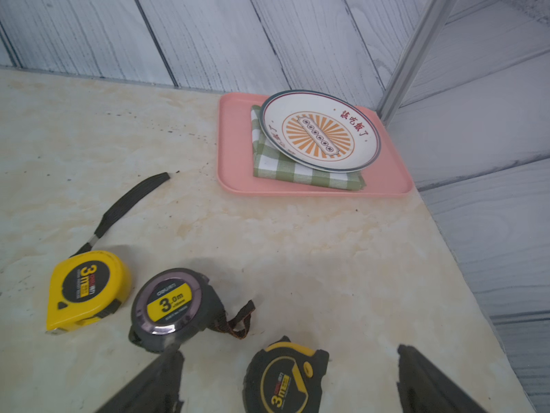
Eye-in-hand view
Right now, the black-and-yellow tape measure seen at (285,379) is 10 cm from the gripper tips.
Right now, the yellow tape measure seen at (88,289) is 20 cm from the gripper tips.
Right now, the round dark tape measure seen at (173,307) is 13 cm from the gripper tips.
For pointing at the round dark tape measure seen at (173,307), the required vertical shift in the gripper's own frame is down.
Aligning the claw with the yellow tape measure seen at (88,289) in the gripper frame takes 17 cm left and 5 cm down.
